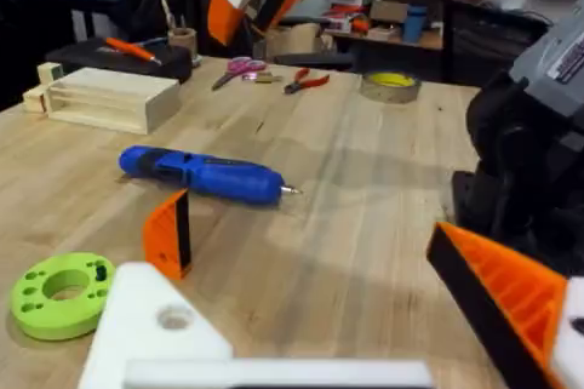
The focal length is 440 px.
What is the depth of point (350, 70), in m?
1.25
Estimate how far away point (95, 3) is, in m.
1.70
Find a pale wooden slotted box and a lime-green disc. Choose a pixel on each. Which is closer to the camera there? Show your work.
Pale wooden slotted box: at (118, 101), depth ≈ 66.7 cm
Lime-green disc: at (53, 319), depth ≈ 34.0 cm
Depths: 34.0 < 66.7
Closer to the camera: lime-green disc
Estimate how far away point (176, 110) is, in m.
0.74
